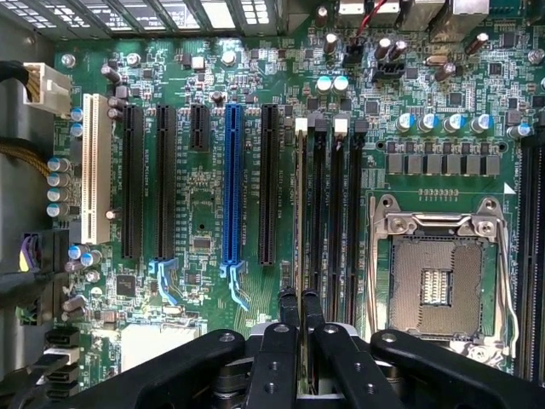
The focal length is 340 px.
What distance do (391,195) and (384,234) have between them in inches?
0.89

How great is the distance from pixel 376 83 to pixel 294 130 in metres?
0.054

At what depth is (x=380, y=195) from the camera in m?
0.191

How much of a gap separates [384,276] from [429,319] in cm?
3.5

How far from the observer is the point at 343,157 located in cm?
18.9

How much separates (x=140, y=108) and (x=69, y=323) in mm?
141

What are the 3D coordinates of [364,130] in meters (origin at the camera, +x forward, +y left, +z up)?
(0.172, -0.048, 0.040)

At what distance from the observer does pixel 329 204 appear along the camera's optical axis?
0.192 metres

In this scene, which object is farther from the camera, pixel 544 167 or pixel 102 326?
pixel 102 326

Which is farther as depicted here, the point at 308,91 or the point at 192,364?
the point at 308,91

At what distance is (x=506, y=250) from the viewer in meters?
0.183

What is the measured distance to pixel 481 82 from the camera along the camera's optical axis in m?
0.186

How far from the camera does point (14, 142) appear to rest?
18.3 cm

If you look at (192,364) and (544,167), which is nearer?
(192,364)

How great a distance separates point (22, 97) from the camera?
192 mm

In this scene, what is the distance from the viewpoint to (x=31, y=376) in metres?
0.184

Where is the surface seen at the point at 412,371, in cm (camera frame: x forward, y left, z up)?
(9.3, -4.0, -4.6)
